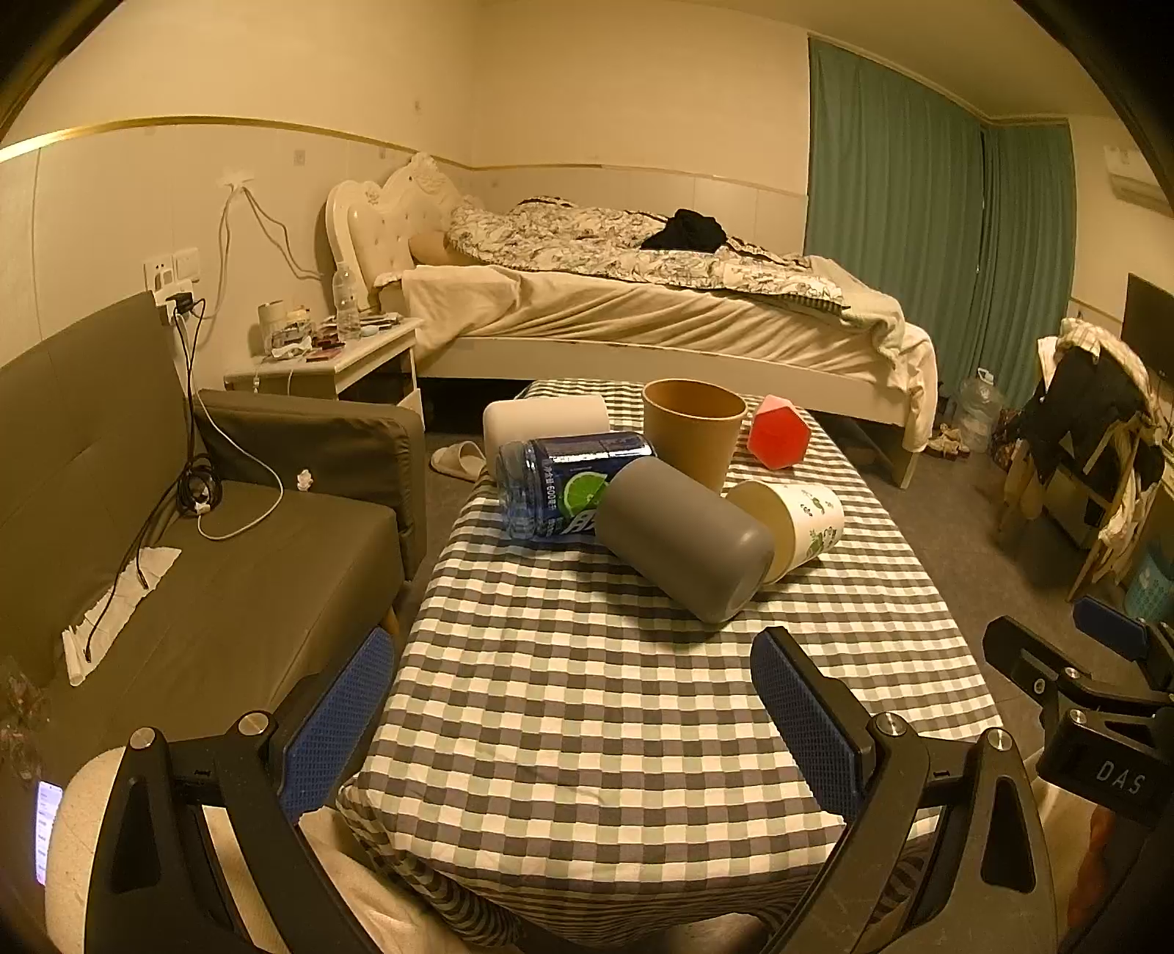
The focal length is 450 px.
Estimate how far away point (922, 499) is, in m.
1.356
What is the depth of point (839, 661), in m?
0.233
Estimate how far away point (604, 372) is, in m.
1.313
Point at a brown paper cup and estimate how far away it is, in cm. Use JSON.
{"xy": [690, 419], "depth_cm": 31.2}
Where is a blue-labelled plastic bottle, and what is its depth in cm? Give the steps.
Position in the image: (552, 481)
Edge pixels: (572, 437), (581, 532)
Size in the image = √((581 − 572)² + (532 − 437)²) = 95 px
Real size ≈ 6.7 cm
Distance = focal length × real size ÷ size in the image = 450 × 6.7 ÷ 95 = 31.7 cm
